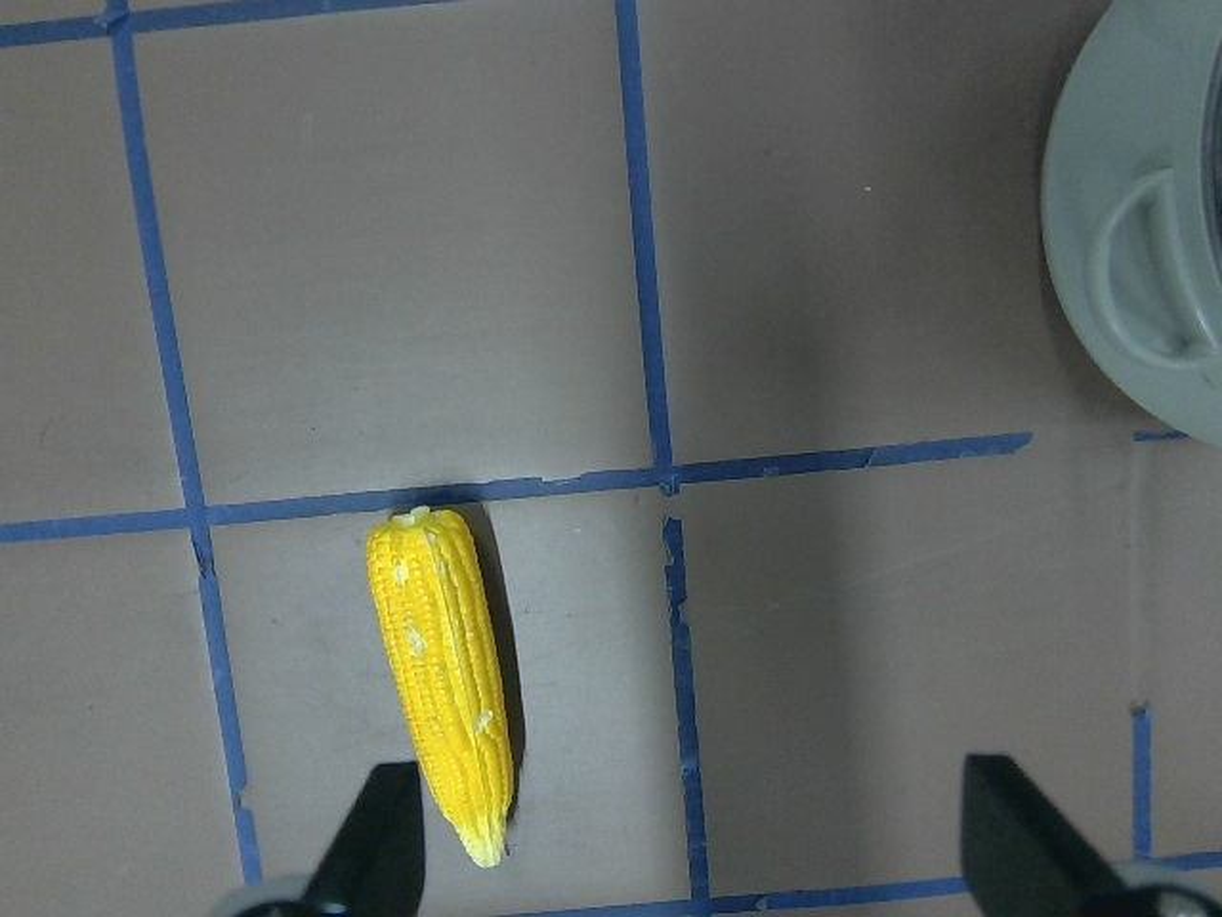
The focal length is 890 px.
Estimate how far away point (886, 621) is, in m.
0.460
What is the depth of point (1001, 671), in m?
0.464
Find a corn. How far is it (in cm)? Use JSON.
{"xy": [426, 583], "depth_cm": 40.9}
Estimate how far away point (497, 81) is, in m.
0.421
